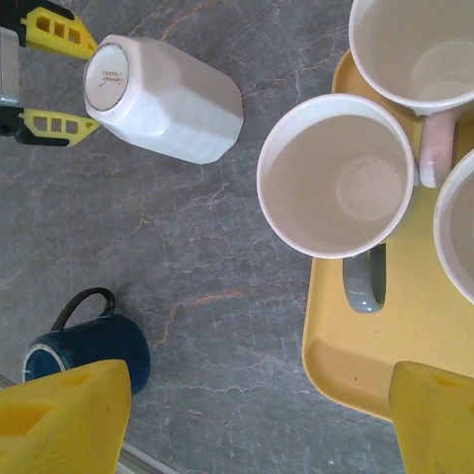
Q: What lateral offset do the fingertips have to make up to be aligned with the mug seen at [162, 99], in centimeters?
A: 6.6 to the left
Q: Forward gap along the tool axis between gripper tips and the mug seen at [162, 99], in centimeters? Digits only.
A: 20.4
